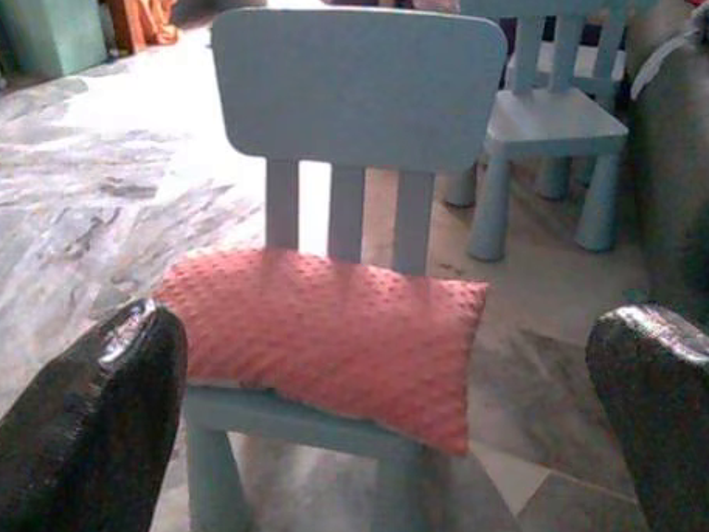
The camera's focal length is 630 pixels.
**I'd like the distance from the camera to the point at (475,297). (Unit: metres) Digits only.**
0.783

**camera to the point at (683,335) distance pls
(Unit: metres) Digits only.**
0.085

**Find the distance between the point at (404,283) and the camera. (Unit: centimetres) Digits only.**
78.6

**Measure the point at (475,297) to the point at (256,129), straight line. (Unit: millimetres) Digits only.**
361

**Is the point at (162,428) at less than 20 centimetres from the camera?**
Yes.

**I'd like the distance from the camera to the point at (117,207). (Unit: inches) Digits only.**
66.8

